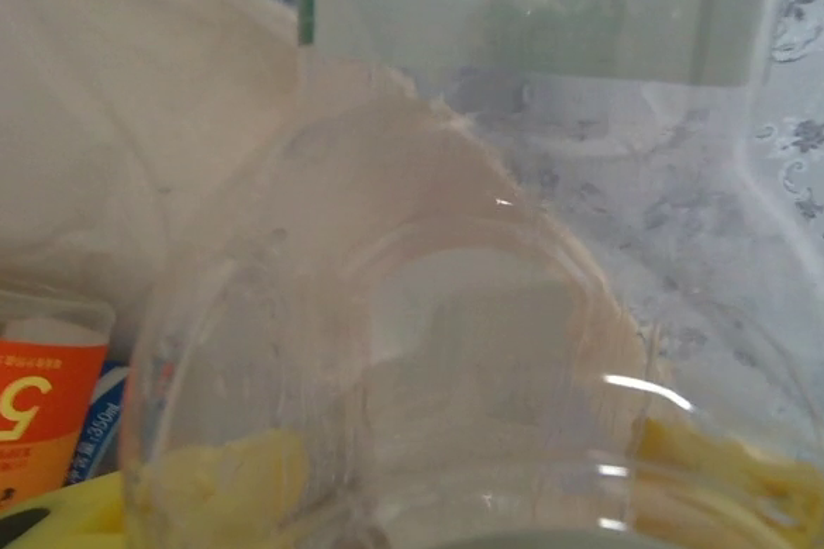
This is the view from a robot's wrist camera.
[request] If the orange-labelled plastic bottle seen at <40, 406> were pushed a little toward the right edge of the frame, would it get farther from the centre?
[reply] no
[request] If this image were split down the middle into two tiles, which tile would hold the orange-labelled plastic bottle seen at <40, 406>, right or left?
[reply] left
